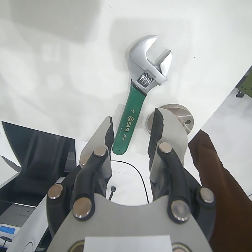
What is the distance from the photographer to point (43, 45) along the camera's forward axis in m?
0.116

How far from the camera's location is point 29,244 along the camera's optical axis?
0.368 m

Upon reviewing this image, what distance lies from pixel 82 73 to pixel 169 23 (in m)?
0.094

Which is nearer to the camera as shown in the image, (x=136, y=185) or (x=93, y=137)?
(x=93, y=137)

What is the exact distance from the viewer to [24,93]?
151 mm

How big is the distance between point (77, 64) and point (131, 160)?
3.661 feet

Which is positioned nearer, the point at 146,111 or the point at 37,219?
the point at 146,111

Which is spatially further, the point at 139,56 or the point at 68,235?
the point at 139,56

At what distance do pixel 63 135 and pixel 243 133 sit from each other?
4.259 ft

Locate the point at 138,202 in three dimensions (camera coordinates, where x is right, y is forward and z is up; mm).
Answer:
(147, 1621, -948)

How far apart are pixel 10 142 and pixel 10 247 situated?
432 mm

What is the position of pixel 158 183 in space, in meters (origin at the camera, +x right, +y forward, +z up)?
(0.021, 0.083, -0.037)

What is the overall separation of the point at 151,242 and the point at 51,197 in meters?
0.053

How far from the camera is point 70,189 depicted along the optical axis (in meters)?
0.077

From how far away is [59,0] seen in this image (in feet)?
0.301

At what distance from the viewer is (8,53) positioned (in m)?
0.122

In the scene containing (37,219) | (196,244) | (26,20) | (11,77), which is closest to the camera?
(196,244)

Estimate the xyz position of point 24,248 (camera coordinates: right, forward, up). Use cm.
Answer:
(-28.2, 34.6, -33.8)

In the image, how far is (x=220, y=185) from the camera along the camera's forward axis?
1.516 feet

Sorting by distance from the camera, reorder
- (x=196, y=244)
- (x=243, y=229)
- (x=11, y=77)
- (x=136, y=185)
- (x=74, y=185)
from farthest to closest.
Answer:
(x=136, y=185)
(x=243, y=229)
(x=11, y=77)
(x=74, y=185)
(x=196, y=244)

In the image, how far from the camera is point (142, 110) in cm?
15.5

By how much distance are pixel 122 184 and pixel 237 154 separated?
117.2 centimetres

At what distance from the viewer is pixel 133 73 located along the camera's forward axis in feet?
0.394
